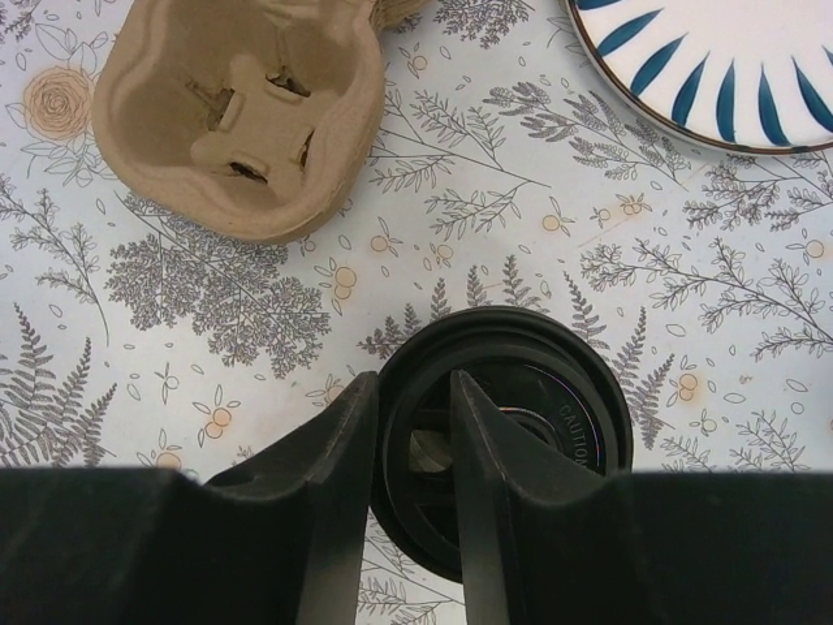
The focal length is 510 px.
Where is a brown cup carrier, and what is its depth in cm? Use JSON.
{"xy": [238, 107], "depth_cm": 24.0}
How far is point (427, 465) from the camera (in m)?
0.16
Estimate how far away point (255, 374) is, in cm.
26.3
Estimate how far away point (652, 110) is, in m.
0.24
